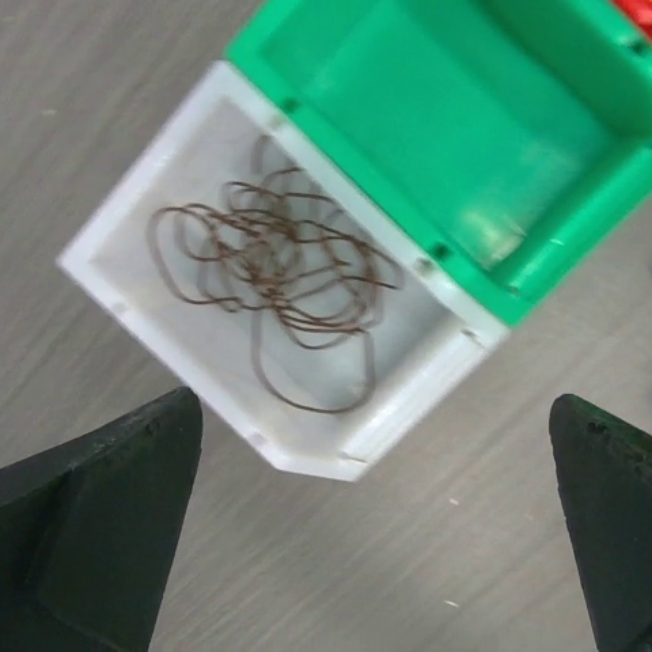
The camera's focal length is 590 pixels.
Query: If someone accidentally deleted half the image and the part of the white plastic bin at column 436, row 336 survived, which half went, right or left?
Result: Left
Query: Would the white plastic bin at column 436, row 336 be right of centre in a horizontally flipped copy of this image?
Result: No
